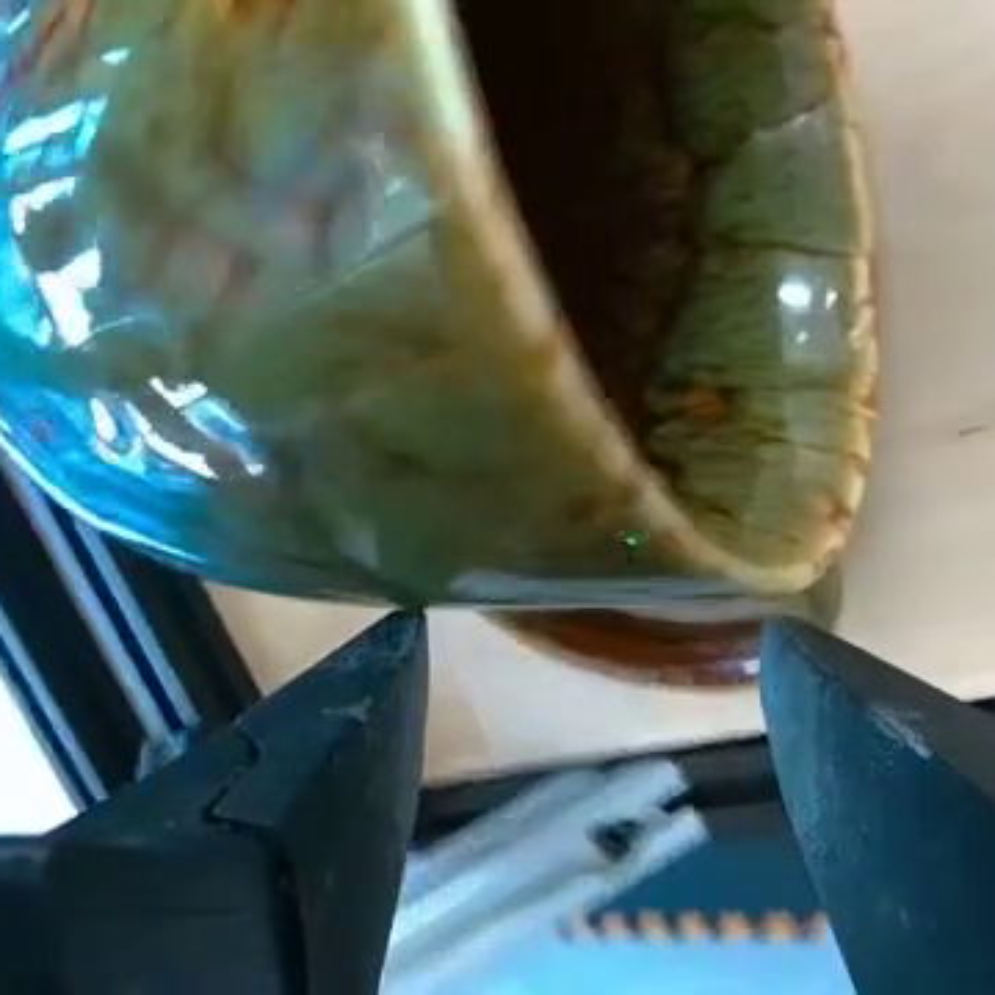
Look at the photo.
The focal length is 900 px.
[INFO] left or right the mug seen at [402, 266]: left
